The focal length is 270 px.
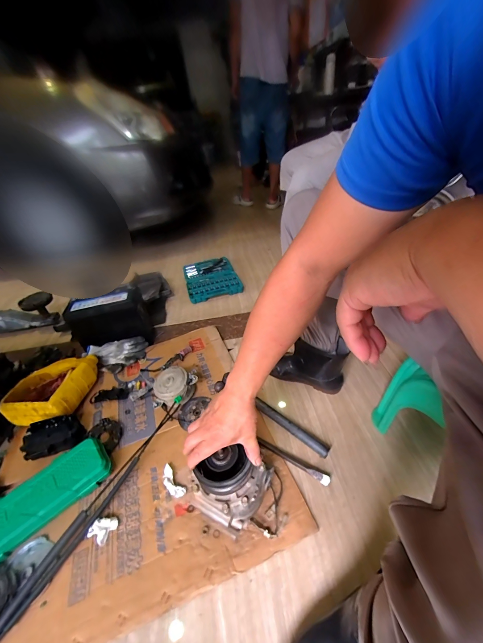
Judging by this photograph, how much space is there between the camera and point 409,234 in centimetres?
14.9

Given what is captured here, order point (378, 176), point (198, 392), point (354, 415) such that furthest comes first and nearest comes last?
1. point (198, 392)
2. point (354, 415)
3. point (378, 176)

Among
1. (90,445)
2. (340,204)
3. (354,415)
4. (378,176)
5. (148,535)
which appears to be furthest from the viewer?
(354,415)

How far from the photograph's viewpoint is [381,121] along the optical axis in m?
0.232

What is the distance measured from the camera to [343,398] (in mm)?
728

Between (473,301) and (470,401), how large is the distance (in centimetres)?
16.8

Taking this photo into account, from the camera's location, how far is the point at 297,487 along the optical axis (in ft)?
1.834

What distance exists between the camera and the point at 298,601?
43.5 cm

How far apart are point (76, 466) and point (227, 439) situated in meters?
0.392

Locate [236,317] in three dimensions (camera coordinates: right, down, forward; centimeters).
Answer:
(-1.9, -1.6, 109.6)

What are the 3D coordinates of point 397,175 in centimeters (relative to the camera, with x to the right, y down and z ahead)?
(14.6, -13.7, 25.0)

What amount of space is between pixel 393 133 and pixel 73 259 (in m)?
1.980

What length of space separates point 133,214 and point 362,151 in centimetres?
144.2

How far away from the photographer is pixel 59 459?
0.599 metres

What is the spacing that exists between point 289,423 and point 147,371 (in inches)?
18.03

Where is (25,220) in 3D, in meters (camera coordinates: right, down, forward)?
(-1.160, -0.543, 1.443)

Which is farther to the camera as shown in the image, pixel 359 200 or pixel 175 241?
pixel 175 241

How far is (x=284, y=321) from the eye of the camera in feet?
1.287

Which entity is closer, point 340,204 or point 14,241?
point 340,204

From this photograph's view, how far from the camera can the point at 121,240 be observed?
177.1cm

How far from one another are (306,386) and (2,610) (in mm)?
729

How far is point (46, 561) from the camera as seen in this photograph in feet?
1.597

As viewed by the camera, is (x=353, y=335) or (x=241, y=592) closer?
(x=353, y=335)
